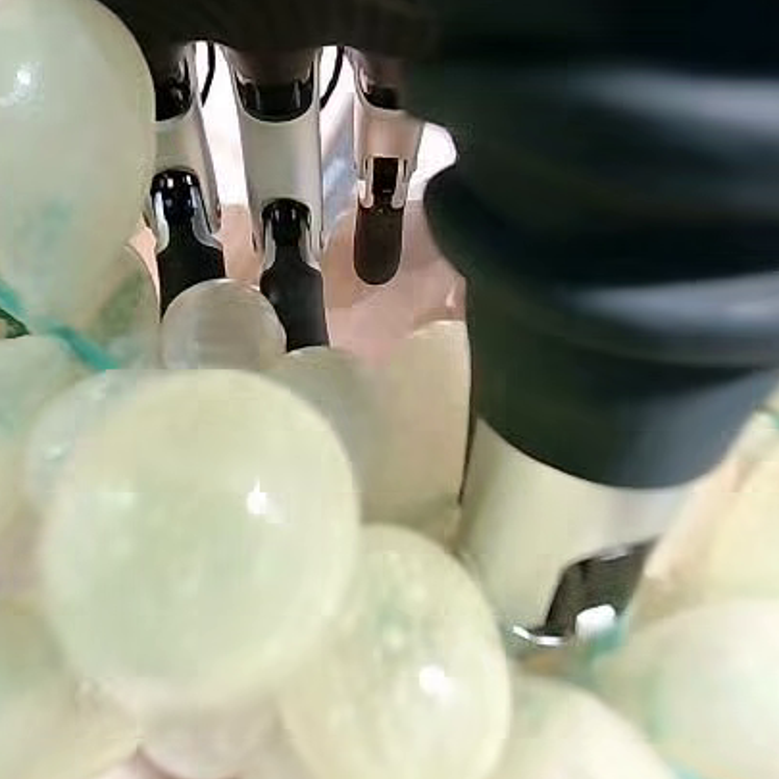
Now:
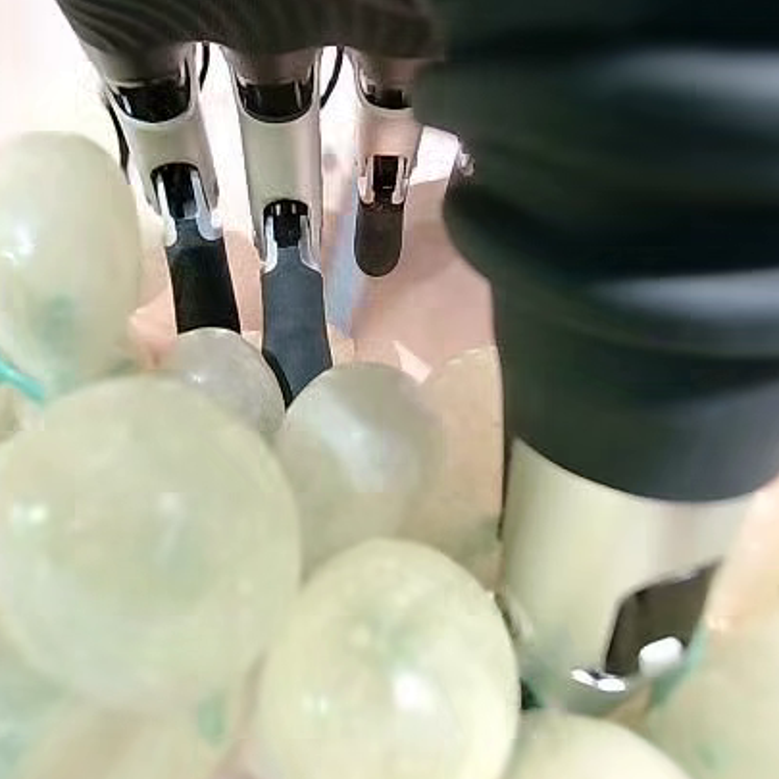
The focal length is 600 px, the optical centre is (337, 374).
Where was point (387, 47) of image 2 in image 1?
on the gripper
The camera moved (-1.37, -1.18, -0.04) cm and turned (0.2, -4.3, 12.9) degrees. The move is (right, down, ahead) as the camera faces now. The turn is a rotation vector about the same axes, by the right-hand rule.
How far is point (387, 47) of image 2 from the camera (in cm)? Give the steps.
Same point in image 1: it moves with the camera, so can't triangulate
Depth: about 8.0 cm
